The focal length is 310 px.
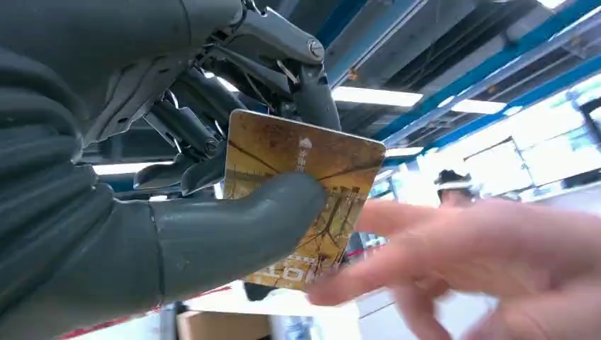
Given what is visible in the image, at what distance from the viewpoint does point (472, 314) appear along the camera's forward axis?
0.319 meters

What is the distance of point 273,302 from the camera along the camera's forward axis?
431 mm

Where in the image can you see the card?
(340, 210)
